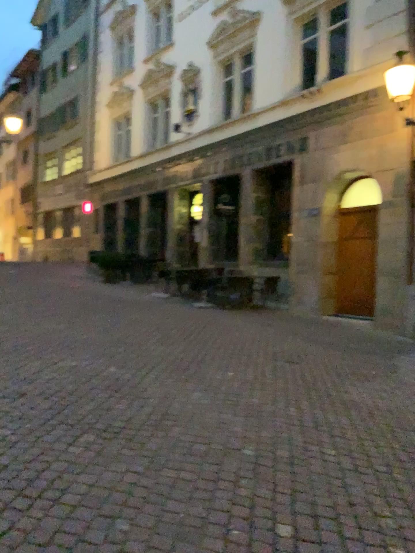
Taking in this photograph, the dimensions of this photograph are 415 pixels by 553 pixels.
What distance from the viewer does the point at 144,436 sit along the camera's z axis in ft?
10.4

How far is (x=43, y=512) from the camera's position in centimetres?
224

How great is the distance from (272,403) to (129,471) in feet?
5.86

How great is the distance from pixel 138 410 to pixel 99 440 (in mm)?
631

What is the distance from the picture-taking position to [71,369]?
4.53m

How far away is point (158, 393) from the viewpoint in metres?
4.12

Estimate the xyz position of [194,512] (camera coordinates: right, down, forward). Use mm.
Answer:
(-62, 1230, 2361)

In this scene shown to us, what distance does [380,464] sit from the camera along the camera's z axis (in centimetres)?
312

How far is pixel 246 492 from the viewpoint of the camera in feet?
8.53

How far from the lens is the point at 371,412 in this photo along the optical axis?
4.16 meters

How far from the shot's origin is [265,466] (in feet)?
9.62

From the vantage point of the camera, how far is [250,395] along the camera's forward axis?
4.33m

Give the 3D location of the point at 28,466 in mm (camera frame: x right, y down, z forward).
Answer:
(-1012, 1113, 2629)

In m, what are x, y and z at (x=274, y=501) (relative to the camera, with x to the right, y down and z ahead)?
(0.37, 1.27, 2.55)

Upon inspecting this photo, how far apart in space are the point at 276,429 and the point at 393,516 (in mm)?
1147
